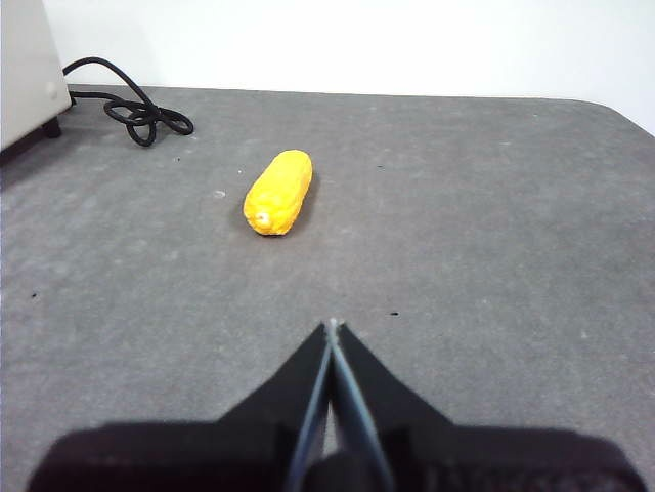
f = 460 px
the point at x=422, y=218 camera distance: 427 mm
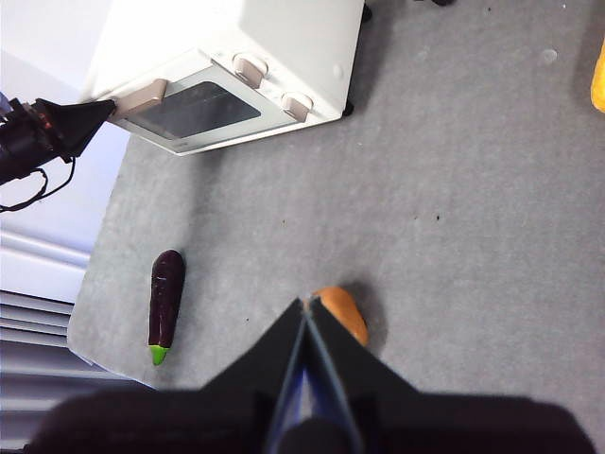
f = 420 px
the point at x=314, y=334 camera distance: 106 mm
